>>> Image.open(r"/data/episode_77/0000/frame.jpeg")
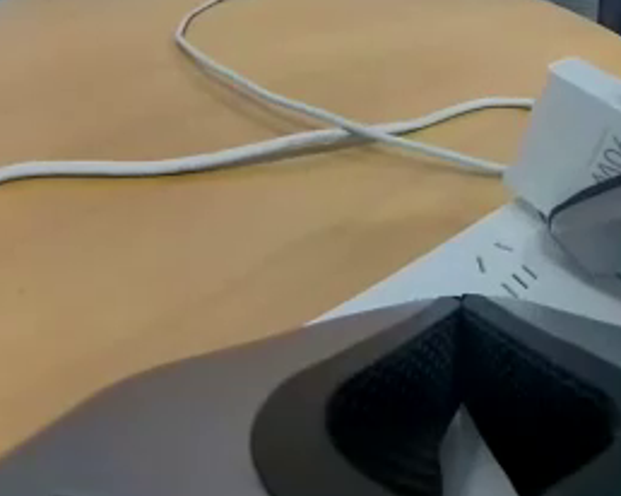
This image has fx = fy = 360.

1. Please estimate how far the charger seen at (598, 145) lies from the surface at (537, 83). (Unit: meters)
0.230 m
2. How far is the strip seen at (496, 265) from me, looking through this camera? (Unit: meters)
0.125 m
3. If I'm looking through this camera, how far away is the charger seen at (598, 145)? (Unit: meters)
0.090 m
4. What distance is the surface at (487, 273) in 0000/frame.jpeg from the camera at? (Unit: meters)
0.123 m
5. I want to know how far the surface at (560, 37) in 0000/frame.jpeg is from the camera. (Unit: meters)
0.344 m
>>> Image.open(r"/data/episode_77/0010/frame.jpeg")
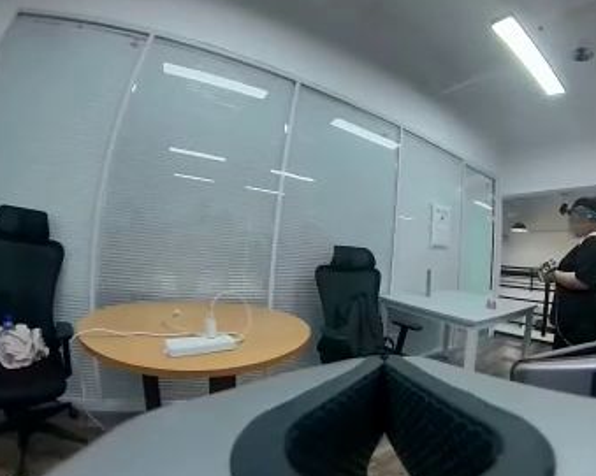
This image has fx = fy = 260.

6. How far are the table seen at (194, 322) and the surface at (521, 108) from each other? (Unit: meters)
4.432 m
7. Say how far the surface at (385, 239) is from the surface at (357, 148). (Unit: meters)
0.838 m
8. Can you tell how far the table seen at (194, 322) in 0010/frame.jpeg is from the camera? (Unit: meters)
1.179 m
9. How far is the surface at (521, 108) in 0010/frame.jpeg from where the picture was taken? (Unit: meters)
2.614 m
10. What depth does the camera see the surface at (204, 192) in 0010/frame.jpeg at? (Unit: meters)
1.695 m
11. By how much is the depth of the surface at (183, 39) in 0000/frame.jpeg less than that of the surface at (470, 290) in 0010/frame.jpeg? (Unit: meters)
2.491 m
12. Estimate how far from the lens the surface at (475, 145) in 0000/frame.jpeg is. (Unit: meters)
0.201 m
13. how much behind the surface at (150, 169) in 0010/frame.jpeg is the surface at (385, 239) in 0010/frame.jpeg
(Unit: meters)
0.660 m
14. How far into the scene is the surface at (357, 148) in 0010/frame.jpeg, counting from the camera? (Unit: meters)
2.125 m
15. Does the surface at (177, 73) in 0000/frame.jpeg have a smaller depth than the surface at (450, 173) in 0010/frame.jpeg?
yes
